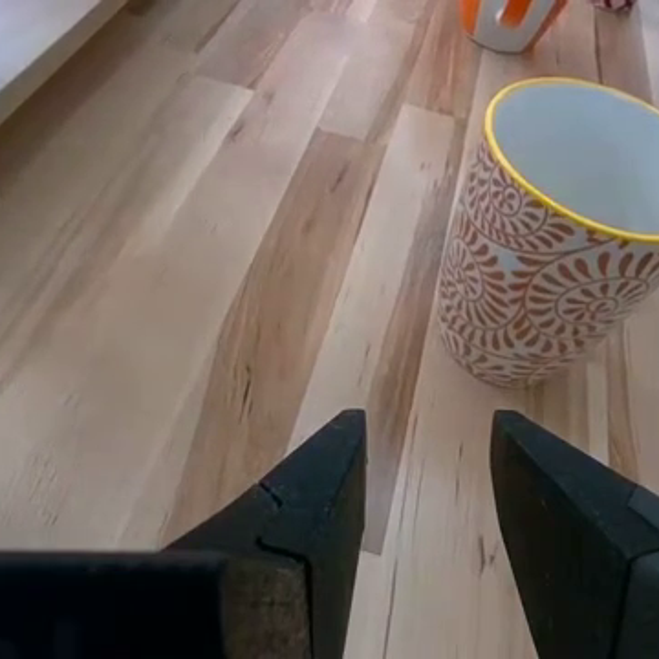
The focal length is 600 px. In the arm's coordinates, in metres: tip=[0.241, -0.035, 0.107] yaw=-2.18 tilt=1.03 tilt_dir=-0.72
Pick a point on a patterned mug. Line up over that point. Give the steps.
Patterned mug: pixel (581, 231)
Going straight down, the gripper lands at: (350, 606)
Offset right in the picture ≈ 0.053 m
Offset up in the picture ≈ 0.083 m
Picture right, in the arm's axes = (cos(yaw), sin(yaw)) = (cos(-2.18), sin(-2.18)) = (-0.572, -0.820)
Picture up, in the arm's axes = (-sin(yaw), cos(yaw)) = (0.820, -0.572)
Move = offset right × picture right + offset up × picture up = 0.053 × (-0.572, -0.820) + 0.083 × (0.820, -0.572) = (0.038, -0.091) m
Goal = tip + move = (0.241, -0.035) + (0.038, -0.091) = (0.279, -0.126) m
Length of the move = √(0.038² + (-0.091)²) = 0.099 m
Lined up before moving (within 0.02 m)? 0.099 ≥ 0.02, so no
